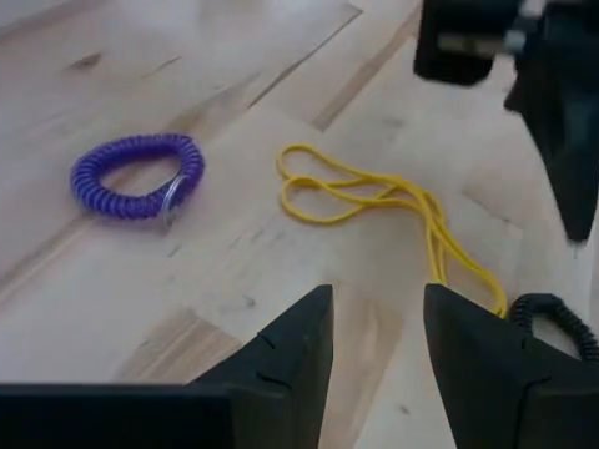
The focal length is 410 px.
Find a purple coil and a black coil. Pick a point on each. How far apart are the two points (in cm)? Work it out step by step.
Purple coil: at (135, 149), depth ≈ 18.7 cm
Black coil: at (537, 304), depth ≈ 19.9 cm
Offset in the image plane ≈ 20.7 cm
Depth offset = 19.9 − 18.7 = 1.2 cm
Total distance = √(offset in the image plane² + depth offset²) = √(20.7² + 1.2²) = 20.7 cm
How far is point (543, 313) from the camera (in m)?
0.202
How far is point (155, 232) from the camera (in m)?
0.174
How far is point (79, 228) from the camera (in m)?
0.165
